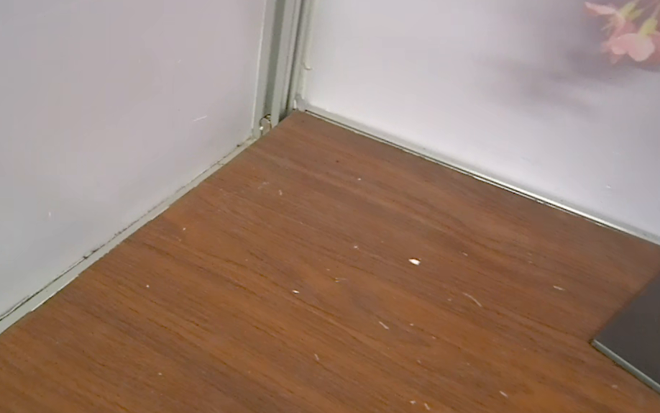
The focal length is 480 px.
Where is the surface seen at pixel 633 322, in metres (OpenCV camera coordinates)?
(0.176, 0.067, 0.316)

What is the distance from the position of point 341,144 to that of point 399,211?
0.093m

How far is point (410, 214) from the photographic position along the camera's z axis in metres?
0.373

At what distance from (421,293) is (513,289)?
63mm

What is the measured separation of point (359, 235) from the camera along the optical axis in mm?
344

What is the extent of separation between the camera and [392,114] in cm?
48.8

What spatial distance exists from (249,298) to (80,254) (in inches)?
5.35

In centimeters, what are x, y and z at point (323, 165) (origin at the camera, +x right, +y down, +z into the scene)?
(-0.8, -2.8, 40.9)

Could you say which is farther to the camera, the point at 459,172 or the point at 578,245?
the point at 459,172

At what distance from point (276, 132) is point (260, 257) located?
15.7cm

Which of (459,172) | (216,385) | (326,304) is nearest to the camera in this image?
(216,385)

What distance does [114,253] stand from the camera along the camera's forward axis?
284mm

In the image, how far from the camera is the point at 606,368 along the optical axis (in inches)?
11.31

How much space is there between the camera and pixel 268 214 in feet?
1.130

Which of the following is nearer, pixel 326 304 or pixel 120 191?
pixel 326 304

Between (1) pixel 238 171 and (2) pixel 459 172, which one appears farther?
(2) pixel 459 172

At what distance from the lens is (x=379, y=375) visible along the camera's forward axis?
25.1cm

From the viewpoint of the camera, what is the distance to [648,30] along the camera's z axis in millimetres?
330

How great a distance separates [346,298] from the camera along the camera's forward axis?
0.291 m

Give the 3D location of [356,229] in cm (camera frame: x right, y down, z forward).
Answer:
(1.6, 1.7, 34.9)

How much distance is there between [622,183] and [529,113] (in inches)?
3.42

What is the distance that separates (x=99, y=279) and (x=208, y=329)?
74 mm

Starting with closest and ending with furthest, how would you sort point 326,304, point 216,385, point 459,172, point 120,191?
point 216,385 → point 326,304 → point 120,191 → point 459,172
